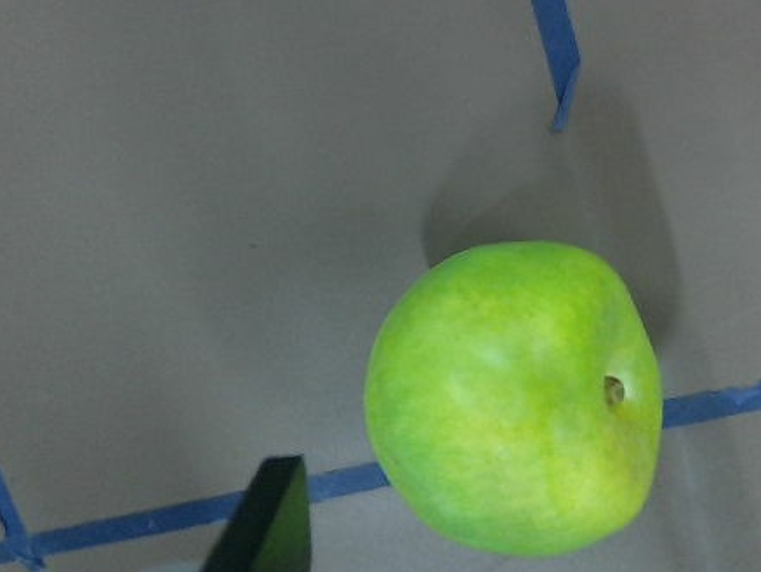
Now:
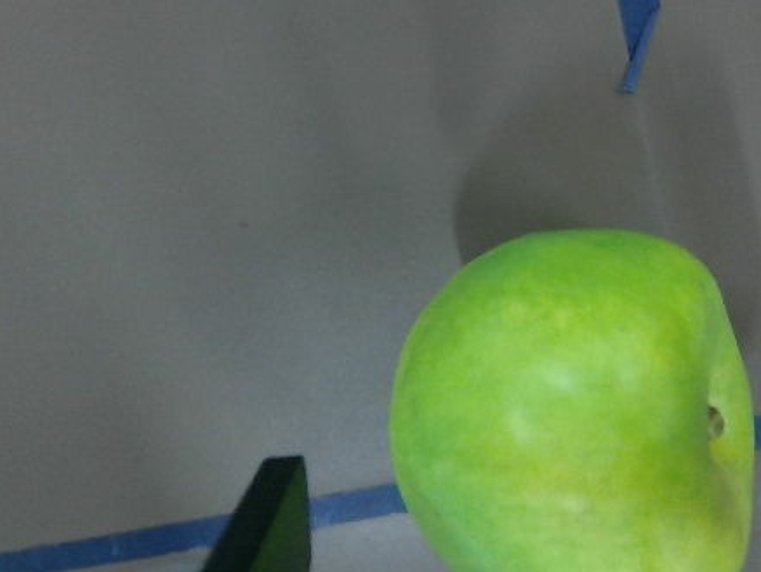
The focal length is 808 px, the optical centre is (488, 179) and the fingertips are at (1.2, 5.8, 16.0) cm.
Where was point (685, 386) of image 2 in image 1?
[580, 358]
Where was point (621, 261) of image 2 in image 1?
[535, 264]
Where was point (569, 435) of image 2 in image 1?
[489, 394]
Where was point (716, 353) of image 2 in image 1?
[618, 336]
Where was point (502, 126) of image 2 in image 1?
[459, 162]
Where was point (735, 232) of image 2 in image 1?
[651, 242]
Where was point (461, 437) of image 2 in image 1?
[412, 399]
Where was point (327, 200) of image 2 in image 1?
[320, 226]
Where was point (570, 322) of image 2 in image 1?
[492, 310]
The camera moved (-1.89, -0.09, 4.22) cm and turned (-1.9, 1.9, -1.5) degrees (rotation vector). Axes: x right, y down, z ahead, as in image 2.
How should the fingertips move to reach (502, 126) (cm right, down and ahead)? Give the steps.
In image 1: (459, 162)
Lens distortion: small
Corrected for the turn = (459, 162) rotated by (1.9, -1.9, 1.5) degrees = (433, 134)
Parallax in x = 433 - 502 = -69 px
Pixels from centre = 433 - 488 = -55 px
Depth = (focal length * move right - pixels from centre * move ahead) / parallax = (808 * (-1.89) - (-55) * 4.22) / (-69) = (-1527.12 - (-232.1)) / (-69) = -1295.02 / (-69) = 18.8 cm
Right of the camera = (x - centre x) * depth / focal length = (502 - 488) * 18.8 / 808 = 0.3 cm
Down from the camera = (y - centre y) * depth / focal length = (126 - 179) * 18.8 / 808 = -1.2 cm
From the fingertips = (right, down, depth) - fingertips = (0.3, -1.2, 18.8) - (1.2, 5.8, 16.0) = (-0.9, -7.0, 2.8) cm
Would the fingertips close on that exact spot? no
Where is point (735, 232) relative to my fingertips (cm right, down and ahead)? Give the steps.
In image 1: (651, 242)
Lens distortion: small
Corrected for the turn = (651, 242) rotated by (1.9, -1.9, 1.5) degrees = (622, 219)
Parallax in x = 622 - 735 = -113 px
Pixels from centre = 622 - 488 = 134 px
Depth = (focal length * move right - pixels from centre * move ahead) / parallax = (808 * (-1.89) - 134 * 4.22) / (-113) = (-1527.12 - 565.48) / (-113) = -2092.6 / (-113) = 18.5 cm
Right of the camera = (x - centre x) * depth / focal length = (735 - 488) * 18.5 / 808 = 5.7 cm
Down from the camera = (y - centre y) * depth / focal length = (232 - 179) * 18.5 / 808 = 1.2 cm
From the fingertips = (right, down, depth) - fingertips = (5.7, 1.2, 18.5) - (1.2, 5.8, 16.0) = (4.5, -4.6, 2.5) cm
Would the fingertips close on that exact spot? no
